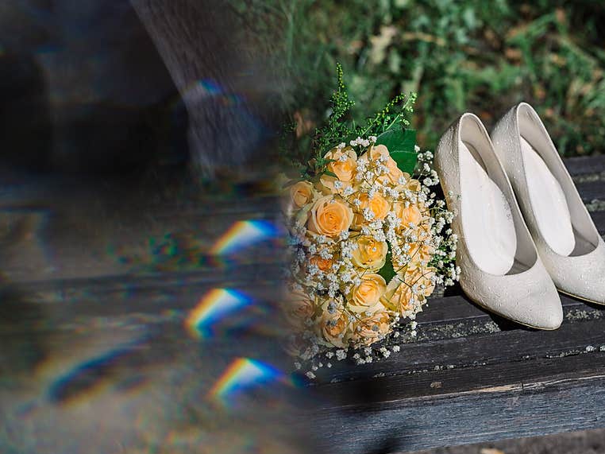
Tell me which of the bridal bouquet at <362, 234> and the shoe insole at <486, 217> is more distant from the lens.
The shoe insole.
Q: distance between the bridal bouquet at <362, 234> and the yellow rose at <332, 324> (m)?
0.091 m.
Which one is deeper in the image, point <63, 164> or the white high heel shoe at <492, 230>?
The white high heel shoe at <492, 230>.
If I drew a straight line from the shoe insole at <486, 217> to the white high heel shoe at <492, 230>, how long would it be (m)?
0.018 m.
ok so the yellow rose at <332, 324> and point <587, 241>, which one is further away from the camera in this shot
Point <587, 241>.
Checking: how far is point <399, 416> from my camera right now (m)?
1.011 m.
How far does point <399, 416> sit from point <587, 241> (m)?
0.309 m.
